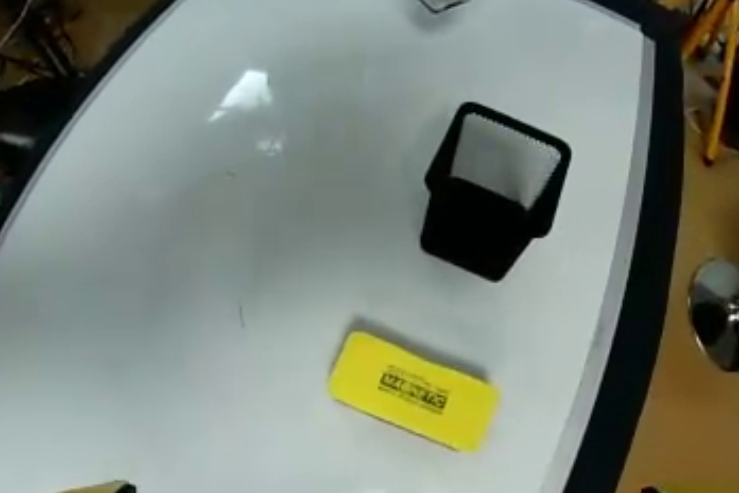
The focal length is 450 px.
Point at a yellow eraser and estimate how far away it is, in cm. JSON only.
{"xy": [442, 404], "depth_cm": 28.8}
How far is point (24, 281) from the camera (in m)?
0.331
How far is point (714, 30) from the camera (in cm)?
109.0
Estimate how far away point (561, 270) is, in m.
0.346
